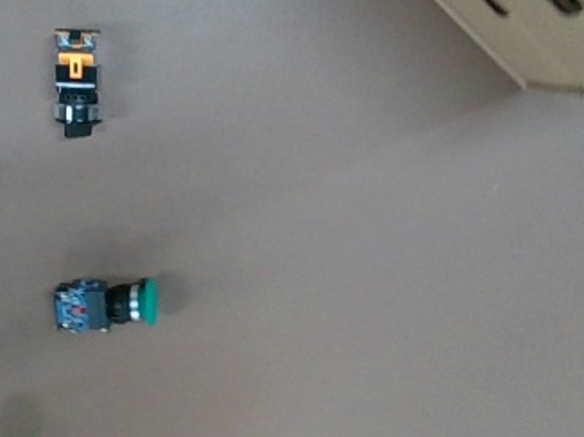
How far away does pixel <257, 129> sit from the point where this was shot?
It's 0.545 m away.
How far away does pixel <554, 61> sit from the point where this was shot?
It's 0.479 m away.
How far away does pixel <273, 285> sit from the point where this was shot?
It's 0.578 m away.
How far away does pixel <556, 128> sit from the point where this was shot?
It's 0.586 m away.
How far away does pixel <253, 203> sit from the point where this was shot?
It's 0.558 m away.
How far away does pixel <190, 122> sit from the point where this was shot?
It's 0.534 m away.
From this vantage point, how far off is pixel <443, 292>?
Looks like 0.606 m.
